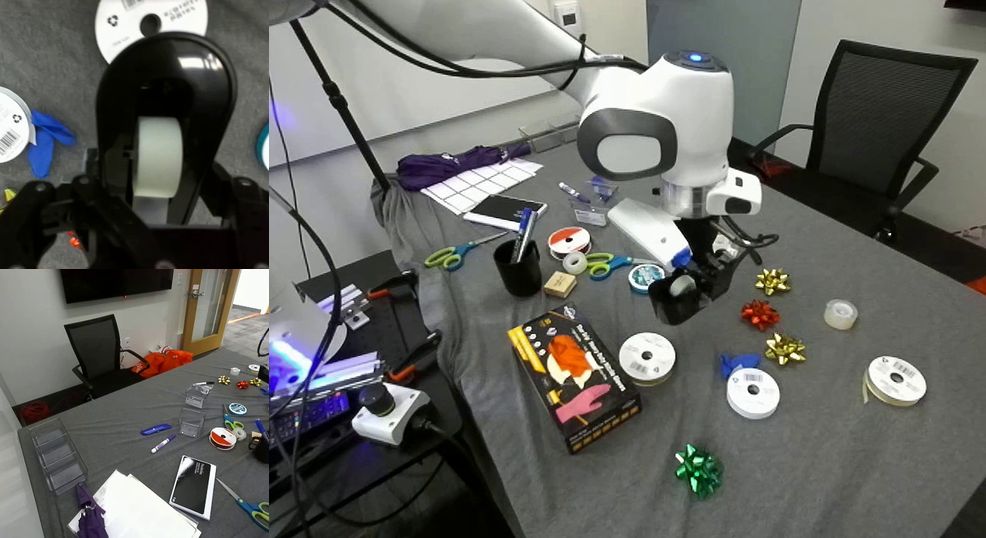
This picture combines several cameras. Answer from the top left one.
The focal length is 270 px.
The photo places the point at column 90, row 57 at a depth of 276 mm.
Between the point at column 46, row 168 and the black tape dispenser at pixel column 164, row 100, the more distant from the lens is the point at column 46, row 168.
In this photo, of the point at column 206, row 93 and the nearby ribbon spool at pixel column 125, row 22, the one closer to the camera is the point at column 206, row 93.
